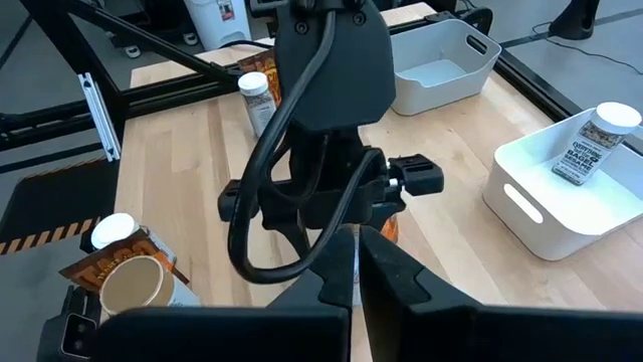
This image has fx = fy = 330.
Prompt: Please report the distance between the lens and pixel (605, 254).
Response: 39.2 cm

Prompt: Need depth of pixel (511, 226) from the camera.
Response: 41.9 cm

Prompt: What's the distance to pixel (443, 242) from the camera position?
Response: 42.0 cm

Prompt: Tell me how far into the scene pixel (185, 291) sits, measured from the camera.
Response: 34.7 cm

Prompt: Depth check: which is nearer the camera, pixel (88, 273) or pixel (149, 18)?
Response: pixel (88, 273)

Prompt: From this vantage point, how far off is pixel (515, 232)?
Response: 41.5 cm

